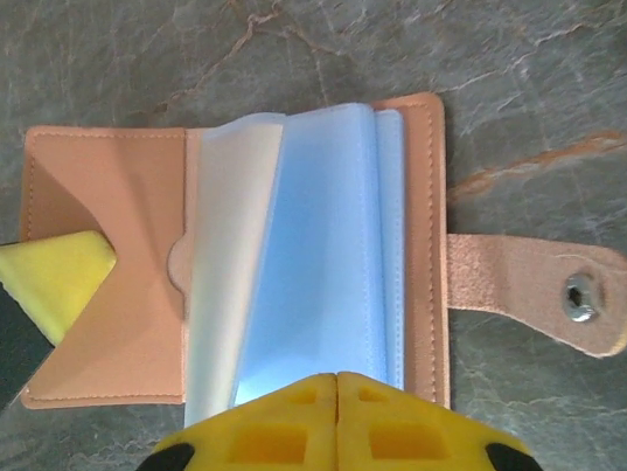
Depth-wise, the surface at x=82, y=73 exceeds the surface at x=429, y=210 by 10.6 centimetres.
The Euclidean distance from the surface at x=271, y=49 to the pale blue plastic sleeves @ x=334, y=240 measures 8.2 centimetres.
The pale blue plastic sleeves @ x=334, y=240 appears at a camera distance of 13.6 centimetres.
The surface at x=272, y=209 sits 13.2 centimetres from the camera.
